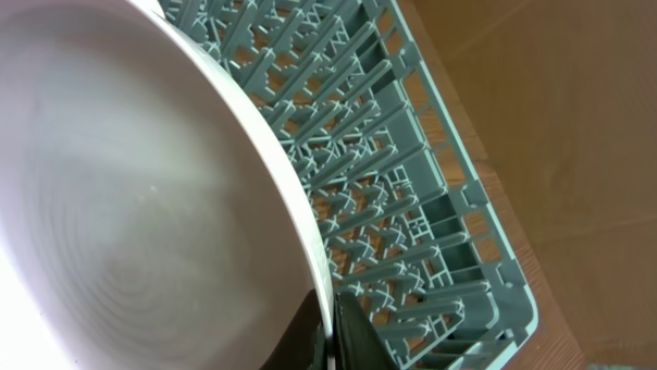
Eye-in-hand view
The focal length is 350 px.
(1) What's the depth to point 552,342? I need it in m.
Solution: That's 0.545m.
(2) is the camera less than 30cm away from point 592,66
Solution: no
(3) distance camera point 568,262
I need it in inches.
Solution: 22.7in or so.
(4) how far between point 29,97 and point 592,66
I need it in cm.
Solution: 64.8cm or so.
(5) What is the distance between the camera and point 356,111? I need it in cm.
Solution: It's roughly 43.0cm from the lens.
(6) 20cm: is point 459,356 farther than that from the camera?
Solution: yes
